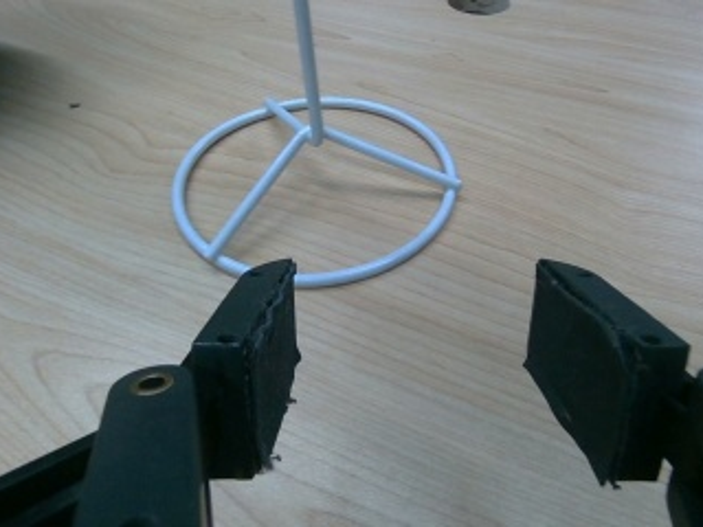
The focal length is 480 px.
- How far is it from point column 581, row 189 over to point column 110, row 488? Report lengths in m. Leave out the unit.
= 0.227
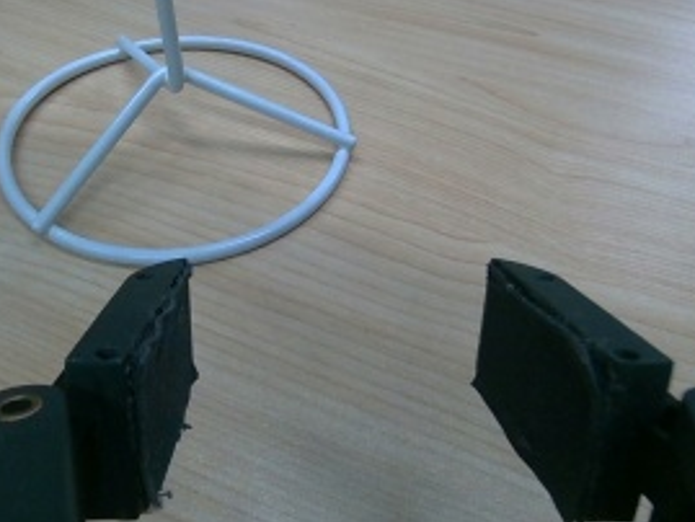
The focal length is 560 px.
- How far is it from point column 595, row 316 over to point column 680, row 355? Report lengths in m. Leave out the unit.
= 0.112
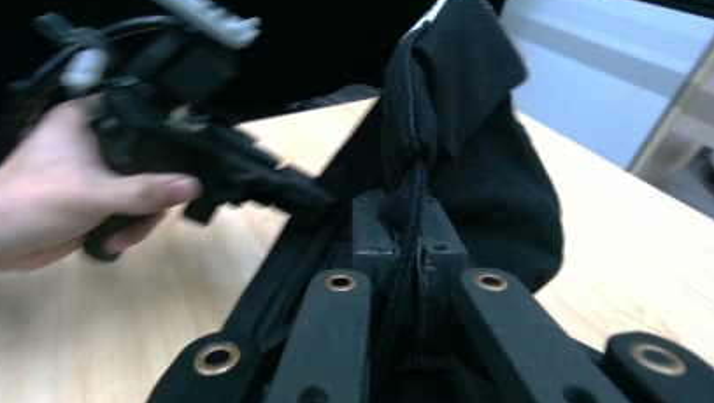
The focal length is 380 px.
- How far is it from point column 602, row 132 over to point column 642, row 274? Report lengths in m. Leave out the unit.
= 1.144
